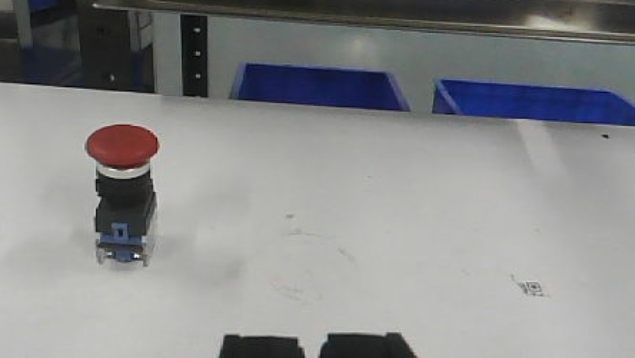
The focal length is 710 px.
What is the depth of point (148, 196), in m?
0.40
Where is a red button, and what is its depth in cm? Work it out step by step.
Location: (120, 146)
Edge pixels: (86, 146), (159, 146)
Apparent size = 159 - 86 = 73 px
Physical size ≈ 3.7 cm
Distance from the camera = focal length × physical size / apparent size = 710 × 3.7 / 73 = 36.0 cm
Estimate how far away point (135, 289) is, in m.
0.39
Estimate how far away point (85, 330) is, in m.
0.36
